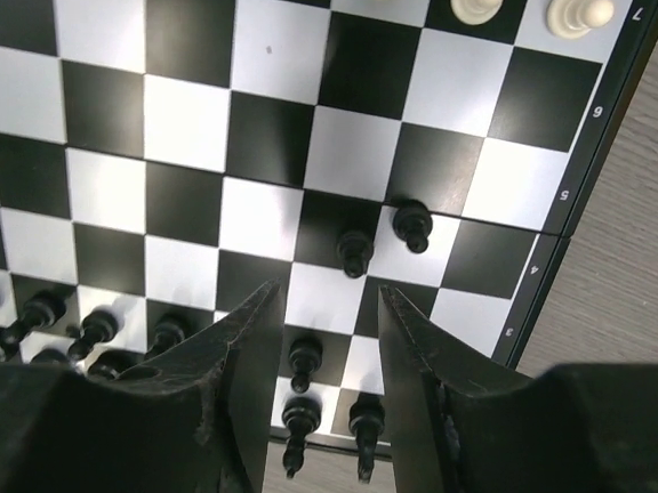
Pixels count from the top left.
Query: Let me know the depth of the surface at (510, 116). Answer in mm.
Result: approximately 157mm
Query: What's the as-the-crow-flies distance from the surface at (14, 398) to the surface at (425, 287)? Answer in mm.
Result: approximately 168mm
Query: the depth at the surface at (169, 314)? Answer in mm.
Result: approximately 204mm
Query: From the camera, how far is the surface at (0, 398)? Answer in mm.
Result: approximately 33mm
